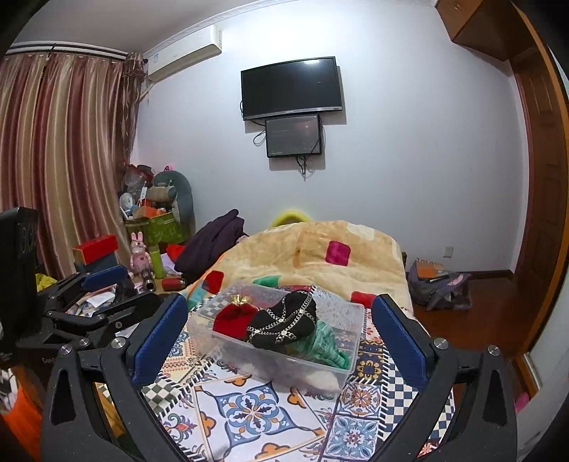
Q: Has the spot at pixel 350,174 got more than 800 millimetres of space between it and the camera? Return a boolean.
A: True
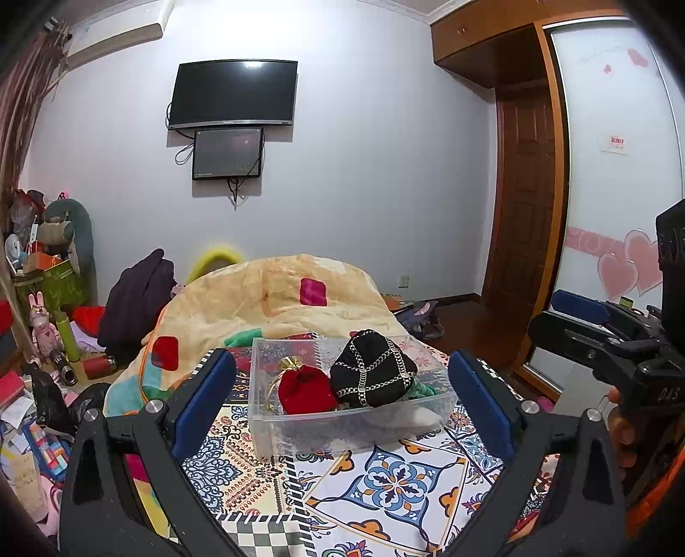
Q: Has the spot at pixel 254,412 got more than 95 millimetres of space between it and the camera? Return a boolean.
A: True
